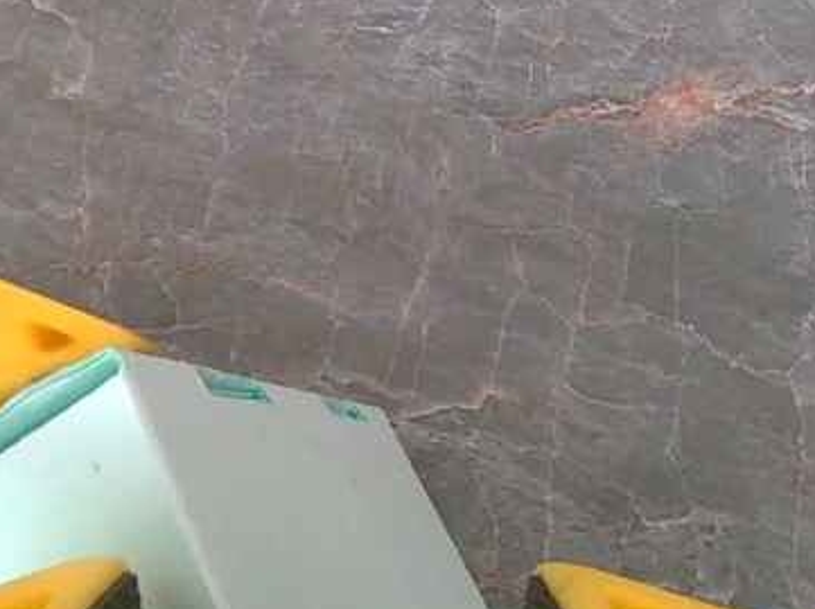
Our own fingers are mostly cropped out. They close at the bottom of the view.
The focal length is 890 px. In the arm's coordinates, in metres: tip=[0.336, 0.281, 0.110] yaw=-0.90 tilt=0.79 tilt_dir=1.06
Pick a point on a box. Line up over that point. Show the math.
Box: at (278, 576)
Where the gripper would land: (497, 561)
Error right in the picture ≈ -0.011 m
Error up in the picture ≈ 0.002 m
Picture right, in the arm's axes = (cos(yaw), sin(yaw)) = (cos(-0.90), sin(-0.90)) = (0.622, -0.783)
Picture up, in the arm's axes = (-sin(yaw), cos(yaw)) = (0.783, 0.622)
Move = error right * picture right + error up * picture up = -0.011 * (0.622, -0.783) + 0.002 * (0.783, 0.622) = (-0.005, 0.010) m
Goal = tip + move = (0.336, 0.281) + (-0.005, 0.010) = (0.331, 0.291) m
Length of the move = sqrt((-0.005)^2 + 0.010^2) = 0.011 m
Already lined up (within 0.02 m)? 0.011 < 0.02, so yes
